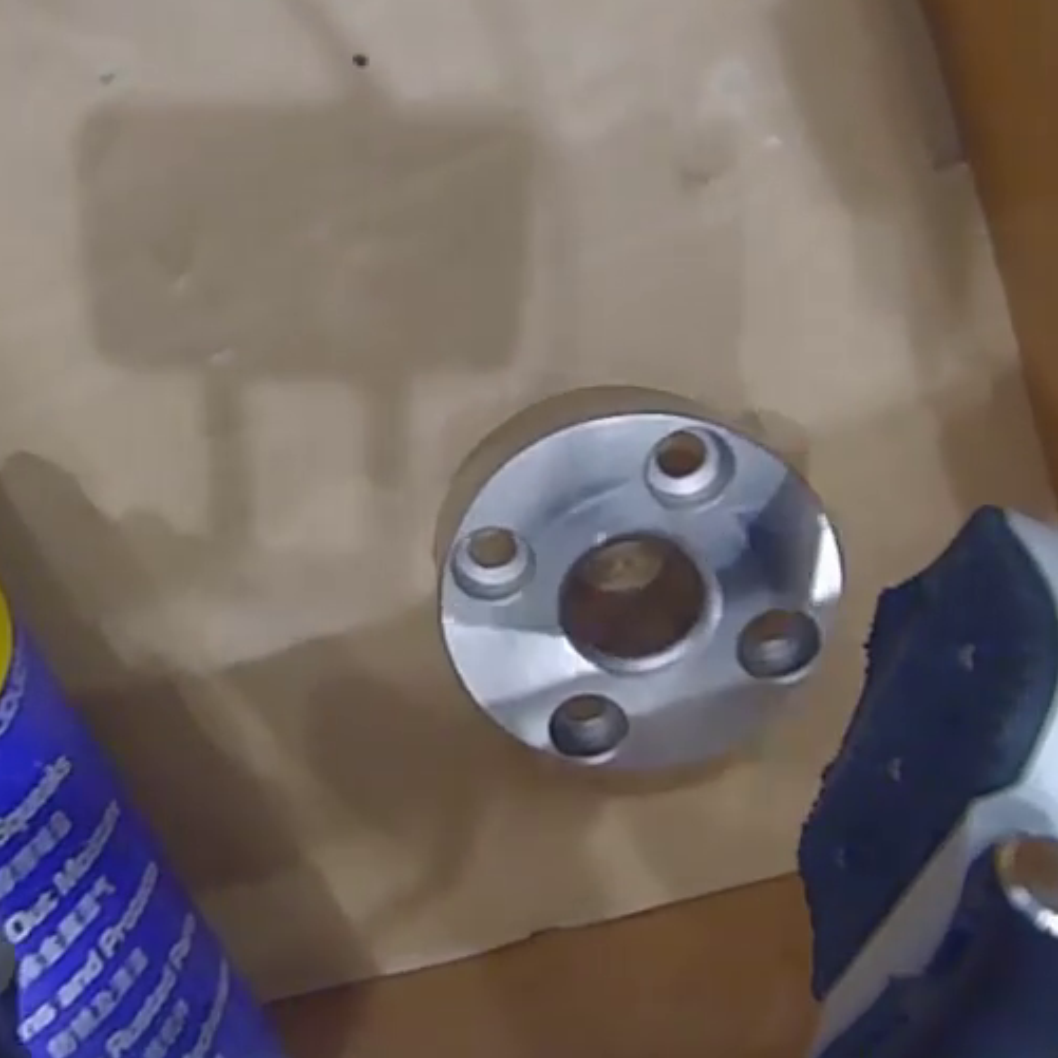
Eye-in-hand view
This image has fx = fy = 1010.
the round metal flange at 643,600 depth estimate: 14.9 cm
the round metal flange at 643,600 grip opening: 5.6 cm
